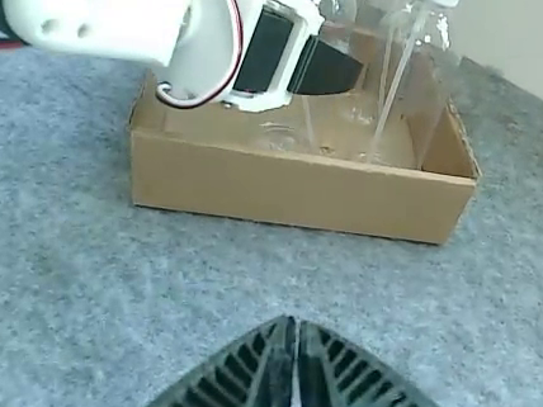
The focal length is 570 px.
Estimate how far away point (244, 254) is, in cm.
25.1
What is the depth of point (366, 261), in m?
0.265
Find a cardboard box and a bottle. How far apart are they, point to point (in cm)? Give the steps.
Cardboard box: at (199, 162), depth ≈ 23.9 cm
Bottle: at (416, 62), depth ≈ 25.2 cm
Gap across the image ≈ 10.3 cm
Depth gap = 25.2 − 23.9 = 1.3 cm
Straight-line distance = √(gap across the image² + depth gap²) = √(10.3² + 1.3²) = 10.4 cm
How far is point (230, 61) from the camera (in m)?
0.193
